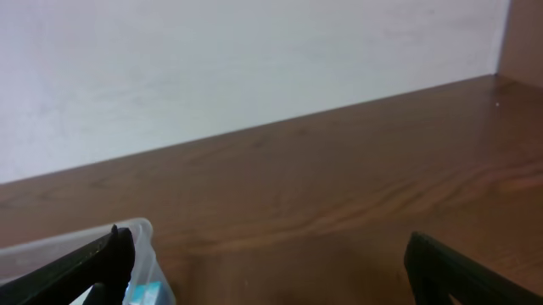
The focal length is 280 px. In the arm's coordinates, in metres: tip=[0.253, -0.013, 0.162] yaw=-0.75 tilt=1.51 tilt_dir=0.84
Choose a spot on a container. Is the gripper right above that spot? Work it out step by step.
Container: pixel (27, 257)
Spot straight below the gripper: below the picture
Error right in the picture ≈ -0.270 m
Error up in the picture ≈ 0.121 m
Picture right, in the arm's axes = (cos(yaw), sin(yaw)) = (cos(-0.75), sin(-0.75)) = (0.732, -0.682)
Picture up, in the arm's axes = (-sin(yaw), cos(yaw)) = (0.682, 0.732)
Move = error right × picture right + error up × picture up = -0.270 × (0.732, -0.682) + 0.121 × (0.682, 0.732) = (-0.115, 0.273) m
Target = tip + move = (0.253, -0.013) + (-0.115, 0.273) = (0.138, 0.260) m
Length of the move = √((-0.115)² + 0.273²) = 0.296 m
Lined up (within 0.02 m)? 0.296 ≥ 0.02, so no
